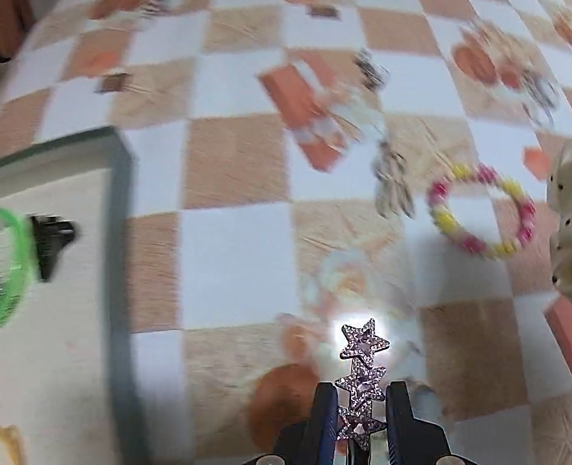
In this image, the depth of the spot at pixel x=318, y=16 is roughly 28 centimeters.
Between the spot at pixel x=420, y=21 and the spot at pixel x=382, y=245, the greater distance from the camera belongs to the spot at pixel x=420, y=21.
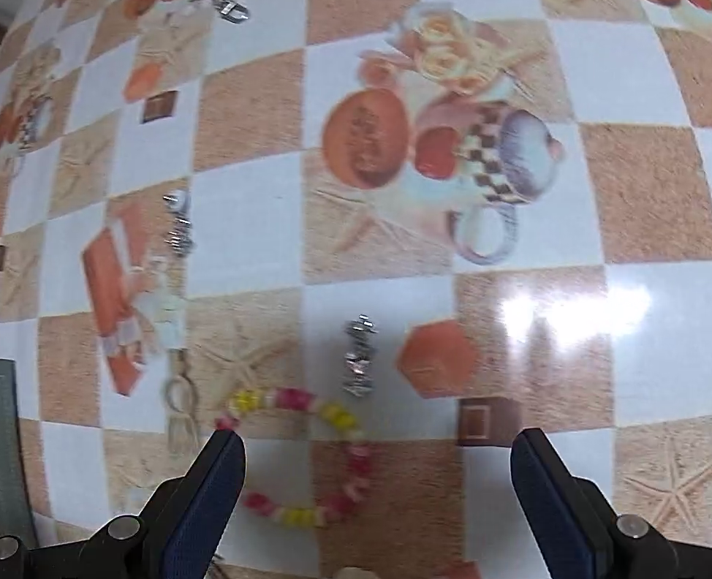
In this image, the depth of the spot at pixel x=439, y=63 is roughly 20 centimeters.
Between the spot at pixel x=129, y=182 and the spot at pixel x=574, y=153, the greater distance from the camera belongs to the spot at pixel x=129, y=182.
